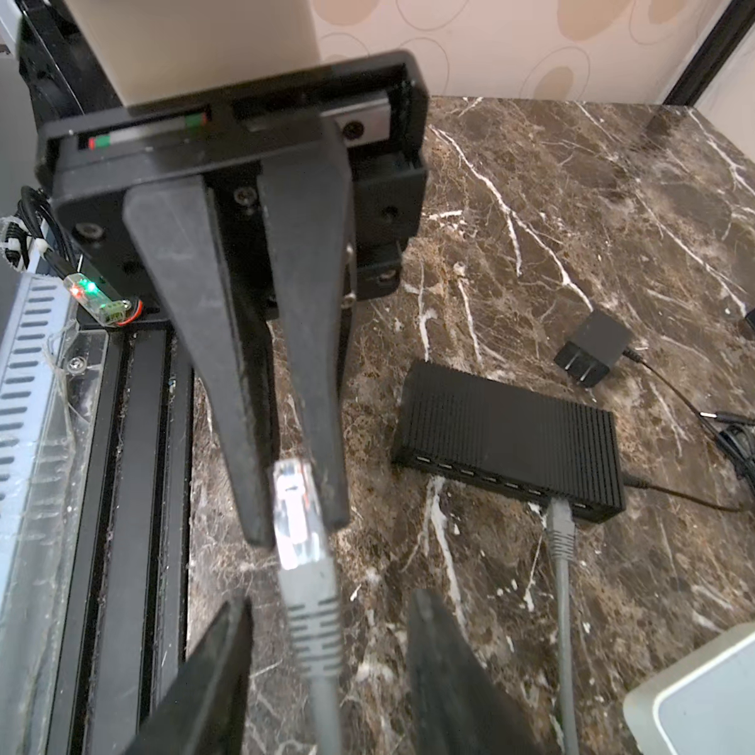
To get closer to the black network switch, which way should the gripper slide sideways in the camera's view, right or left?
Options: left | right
right

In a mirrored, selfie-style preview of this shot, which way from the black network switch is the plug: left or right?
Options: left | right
right

